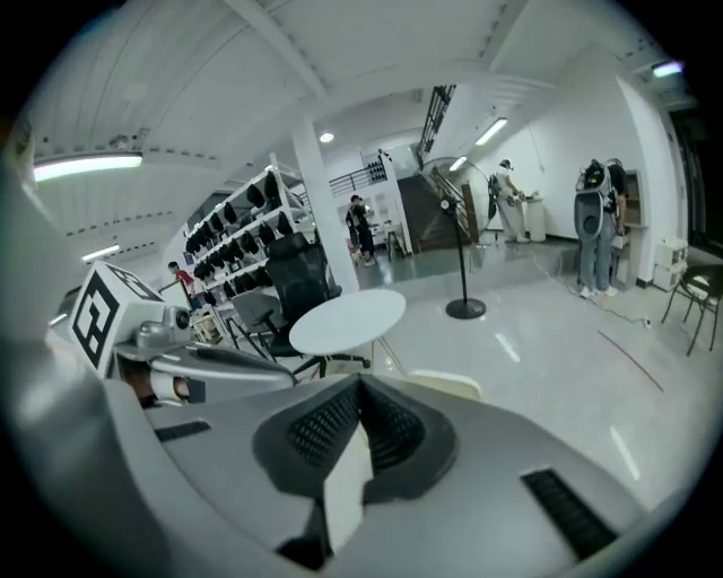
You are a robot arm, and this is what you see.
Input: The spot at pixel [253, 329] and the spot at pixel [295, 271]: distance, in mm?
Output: roughly 668 millimeters
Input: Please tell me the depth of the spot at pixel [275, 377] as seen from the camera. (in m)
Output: Close to 0.116 meters.
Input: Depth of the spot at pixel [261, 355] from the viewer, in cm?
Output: Somewhere near 156.2 centimeters.
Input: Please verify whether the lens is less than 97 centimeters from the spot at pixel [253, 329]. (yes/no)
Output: No
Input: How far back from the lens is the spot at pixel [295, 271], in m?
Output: Somewhere near 1.322 meters.
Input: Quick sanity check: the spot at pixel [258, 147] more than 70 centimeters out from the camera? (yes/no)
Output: Yes
